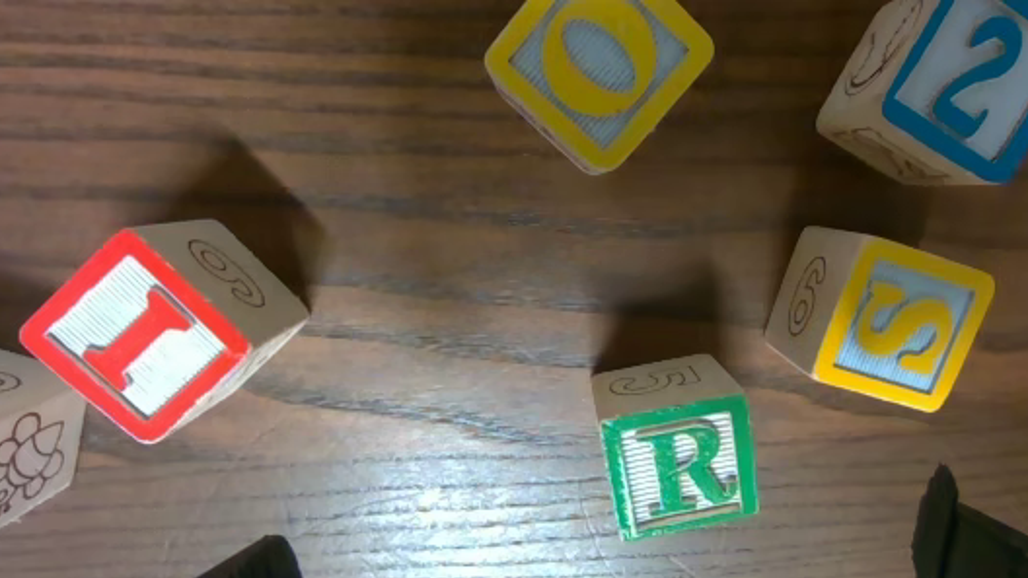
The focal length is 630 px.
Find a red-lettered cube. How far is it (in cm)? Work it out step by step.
Pixel: (170, 314)
Endpoints: (88, 398), (241, 246)
Size in pixels = sqrt((241 - 88)^2 + (398 - 246)^2) = 216 px
Actual size ≈ 4.0 cm
Depth = focal length * actual size / size in pixels = 630 * 4.0 / 216 = 11.7 cm
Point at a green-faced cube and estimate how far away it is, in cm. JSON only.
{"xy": [672, 407], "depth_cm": 12.4}
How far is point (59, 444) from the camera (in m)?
0.141
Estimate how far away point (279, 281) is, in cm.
14.1
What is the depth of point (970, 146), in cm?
11.6
